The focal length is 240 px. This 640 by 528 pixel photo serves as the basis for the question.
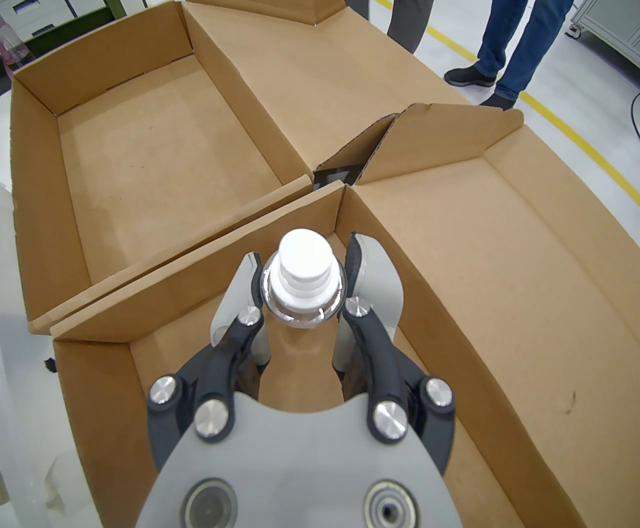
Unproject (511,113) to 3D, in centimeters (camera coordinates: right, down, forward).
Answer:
(20.6, -14.5, 22.5)

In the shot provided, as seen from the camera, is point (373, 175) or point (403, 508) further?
point (373, 175)

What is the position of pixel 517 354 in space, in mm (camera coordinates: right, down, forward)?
(127, 60, 137)

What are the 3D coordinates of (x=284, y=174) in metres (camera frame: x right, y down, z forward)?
(-0.025, -0.076, 0.225)

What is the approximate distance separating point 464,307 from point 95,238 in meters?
0.323

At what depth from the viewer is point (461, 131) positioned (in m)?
0.195

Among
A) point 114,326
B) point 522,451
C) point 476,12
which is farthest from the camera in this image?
point 476,12

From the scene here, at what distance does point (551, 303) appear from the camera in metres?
0.171

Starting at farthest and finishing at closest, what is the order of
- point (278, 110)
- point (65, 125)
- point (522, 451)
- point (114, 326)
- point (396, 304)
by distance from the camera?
point (65, 125), point (278, 110), point (114, 326), point (522, 451), point (396, 304)

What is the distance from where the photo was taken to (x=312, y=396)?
0.183 metres

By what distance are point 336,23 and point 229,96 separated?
0.812 feet

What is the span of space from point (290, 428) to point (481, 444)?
19.4 cm

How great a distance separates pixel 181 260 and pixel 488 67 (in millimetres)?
1649

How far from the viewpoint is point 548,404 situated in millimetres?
126

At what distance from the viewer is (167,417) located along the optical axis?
6.3 centimetres

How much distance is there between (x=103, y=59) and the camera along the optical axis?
0.271 meters

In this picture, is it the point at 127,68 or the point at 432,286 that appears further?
the point at 127,68

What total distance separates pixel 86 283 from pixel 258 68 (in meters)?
0.255

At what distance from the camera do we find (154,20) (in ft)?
0.879

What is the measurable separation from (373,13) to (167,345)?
6.846 ft

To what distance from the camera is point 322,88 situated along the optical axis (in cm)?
23.8

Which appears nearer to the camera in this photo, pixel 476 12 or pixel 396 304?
pixel 396 304

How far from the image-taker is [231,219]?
160 millimetres
